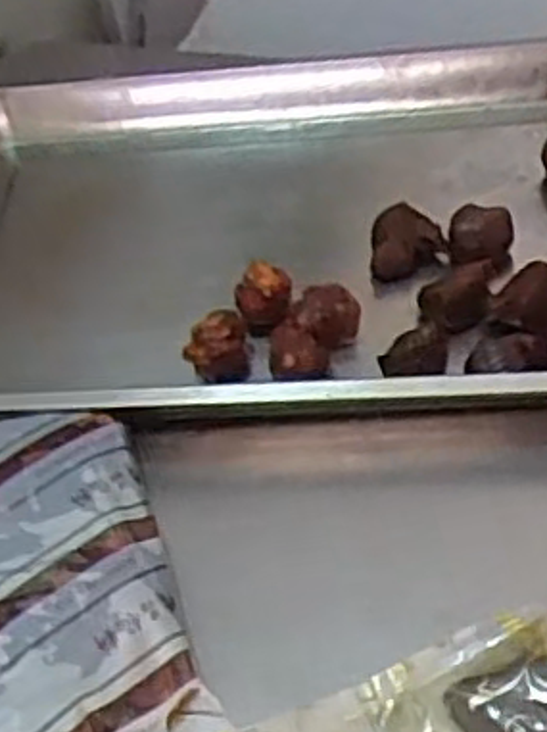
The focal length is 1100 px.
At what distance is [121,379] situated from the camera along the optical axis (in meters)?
0.733

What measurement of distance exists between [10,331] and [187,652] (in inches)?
13.24

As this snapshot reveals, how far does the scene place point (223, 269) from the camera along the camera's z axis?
32.26 inches

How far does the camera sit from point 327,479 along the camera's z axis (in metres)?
0.684

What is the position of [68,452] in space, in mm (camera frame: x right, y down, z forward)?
(-117, 50, 632)

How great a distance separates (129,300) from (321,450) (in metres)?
0.216

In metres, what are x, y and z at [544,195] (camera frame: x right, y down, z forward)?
(0.204, -0.127, 0.838)

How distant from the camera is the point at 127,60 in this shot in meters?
1.072

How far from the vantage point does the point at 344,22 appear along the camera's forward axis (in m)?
1.133

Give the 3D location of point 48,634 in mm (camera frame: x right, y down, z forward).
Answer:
(-110, 132, 532)

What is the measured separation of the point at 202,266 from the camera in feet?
2.753

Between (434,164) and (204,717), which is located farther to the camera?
(434,164)

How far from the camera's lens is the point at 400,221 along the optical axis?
789mm

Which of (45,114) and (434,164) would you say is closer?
(434,164)

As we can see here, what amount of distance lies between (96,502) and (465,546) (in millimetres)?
215

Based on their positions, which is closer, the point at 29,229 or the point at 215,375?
the point at 215,375

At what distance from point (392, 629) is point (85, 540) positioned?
174 mm

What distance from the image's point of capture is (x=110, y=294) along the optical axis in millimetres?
830

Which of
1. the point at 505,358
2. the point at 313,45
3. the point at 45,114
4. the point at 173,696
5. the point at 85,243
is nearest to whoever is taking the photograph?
the point at 173,696

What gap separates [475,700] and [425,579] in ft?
0.412

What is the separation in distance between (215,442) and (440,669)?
0.232 m

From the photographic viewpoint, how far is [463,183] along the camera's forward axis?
86.7 cm

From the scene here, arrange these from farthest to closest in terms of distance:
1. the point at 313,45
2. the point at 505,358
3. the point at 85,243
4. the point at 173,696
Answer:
the point at 313,45
the point at 85,243
the point at 505,358
the point at 173,696
